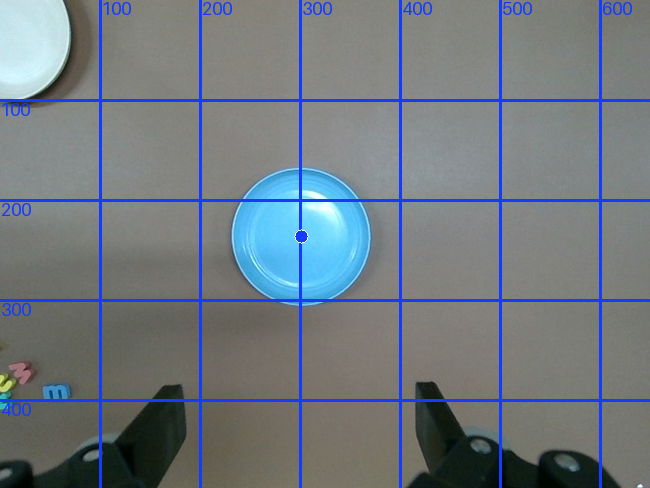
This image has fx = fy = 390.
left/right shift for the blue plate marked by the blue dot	Left 0.024 meters.
